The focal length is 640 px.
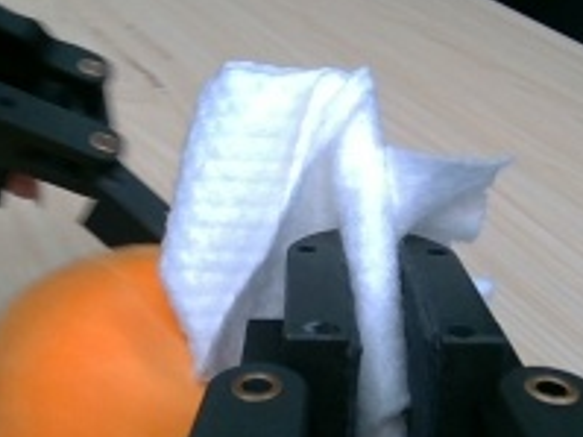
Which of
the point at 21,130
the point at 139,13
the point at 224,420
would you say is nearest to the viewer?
the point at 224,420

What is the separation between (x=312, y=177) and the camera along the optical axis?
0.348 feet

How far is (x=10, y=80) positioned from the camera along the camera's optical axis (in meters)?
0.16

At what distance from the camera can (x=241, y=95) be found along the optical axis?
111 mm

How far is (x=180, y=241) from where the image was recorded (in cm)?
10.7

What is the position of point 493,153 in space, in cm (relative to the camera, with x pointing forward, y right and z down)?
(39.4, 12.5, -4.0)

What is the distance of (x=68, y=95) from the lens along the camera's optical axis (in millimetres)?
166

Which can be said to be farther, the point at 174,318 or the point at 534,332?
the point at 534,332

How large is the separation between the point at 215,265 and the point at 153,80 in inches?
13.31

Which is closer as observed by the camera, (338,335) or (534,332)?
(338,335)

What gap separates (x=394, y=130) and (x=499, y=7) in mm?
254

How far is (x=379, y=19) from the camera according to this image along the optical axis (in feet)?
1.73

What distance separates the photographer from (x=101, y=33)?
1.504 ft

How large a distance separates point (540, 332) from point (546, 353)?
0.01 meters

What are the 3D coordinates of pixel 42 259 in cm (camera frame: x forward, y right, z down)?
(29.0, -11.3, 1.9)

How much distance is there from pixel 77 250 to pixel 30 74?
0.483ft

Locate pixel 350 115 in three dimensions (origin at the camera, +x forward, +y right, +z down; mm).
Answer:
(111, 10, -18)

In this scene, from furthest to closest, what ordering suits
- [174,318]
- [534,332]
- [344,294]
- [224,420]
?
[534,332], [174,318], [344,294], [224,420]

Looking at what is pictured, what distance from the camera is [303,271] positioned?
0.288ft

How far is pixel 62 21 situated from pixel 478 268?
34.1cm

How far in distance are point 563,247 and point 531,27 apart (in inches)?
11.36

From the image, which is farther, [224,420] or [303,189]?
[303,189]

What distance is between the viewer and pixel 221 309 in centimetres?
10.0
